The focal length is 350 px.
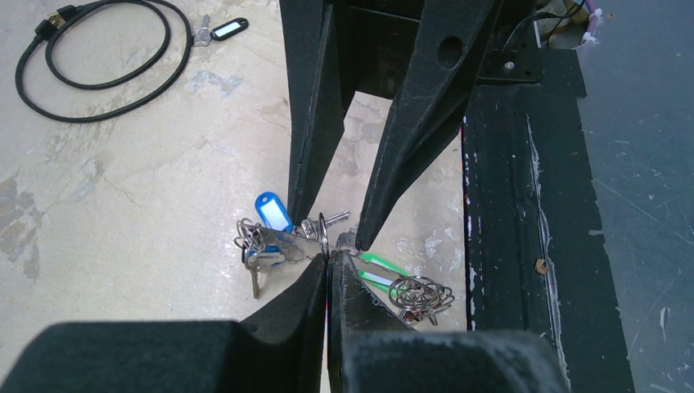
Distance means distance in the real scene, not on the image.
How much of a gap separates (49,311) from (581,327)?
1.380 ft

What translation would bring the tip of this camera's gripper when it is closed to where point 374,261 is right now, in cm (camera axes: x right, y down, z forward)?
(2.6, 2.7, 14.4)

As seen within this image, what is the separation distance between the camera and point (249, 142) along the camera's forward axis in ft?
1.140

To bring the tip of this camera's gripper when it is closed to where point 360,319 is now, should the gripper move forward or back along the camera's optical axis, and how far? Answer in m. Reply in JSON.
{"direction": "back", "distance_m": 0.069}

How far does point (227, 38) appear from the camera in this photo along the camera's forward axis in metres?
0.410

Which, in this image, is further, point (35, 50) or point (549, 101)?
point (35, 50)

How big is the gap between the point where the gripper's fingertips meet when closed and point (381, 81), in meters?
0.087

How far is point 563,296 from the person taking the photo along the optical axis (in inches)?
10.67

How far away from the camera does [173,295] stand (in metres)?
0.287

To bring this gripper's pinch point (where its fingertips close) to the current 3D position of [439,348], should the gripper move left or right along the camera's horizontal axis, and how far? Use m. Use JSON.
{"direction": "right", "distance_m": 0.016}

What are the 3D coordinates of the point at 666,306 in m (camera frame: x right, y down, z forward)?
(0.239, 0.081, 0.265)

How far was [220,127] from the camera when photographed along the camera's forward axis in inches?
14.03

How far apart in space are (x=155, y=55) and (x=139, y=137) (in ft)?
0.359

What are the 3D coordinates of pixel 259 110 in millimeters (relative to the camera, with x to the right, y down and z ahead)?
(-96, -92, 364)

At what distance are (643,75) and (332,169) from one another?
33.4cm

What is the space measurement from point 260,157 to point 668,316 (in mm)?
360

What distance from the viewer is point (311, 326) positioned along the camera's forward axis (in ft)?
0.260

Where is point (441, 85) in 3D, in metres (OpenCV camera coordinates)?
(0.028, -0.036, 0.111)

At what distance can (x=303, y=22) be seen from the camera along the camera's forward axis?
121mm

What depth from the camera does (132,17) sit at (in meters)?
0.431

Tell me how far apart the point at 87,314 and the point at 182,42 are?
306mm

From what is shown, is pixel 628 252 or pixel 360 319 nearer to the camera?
pixel 360 319

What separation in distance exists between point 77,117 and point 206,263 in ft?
0.754

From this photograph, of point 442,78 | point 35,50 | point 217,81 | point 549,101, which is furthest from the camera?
point 35,50

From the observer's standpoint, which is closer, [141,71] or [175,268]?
[175,268]

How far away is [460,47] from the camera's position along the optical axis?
10.9 cm

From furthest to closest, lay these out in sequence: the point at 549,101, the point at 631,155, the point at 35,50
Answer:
the point at 35,50, the point at 549,101, the point at 631,155
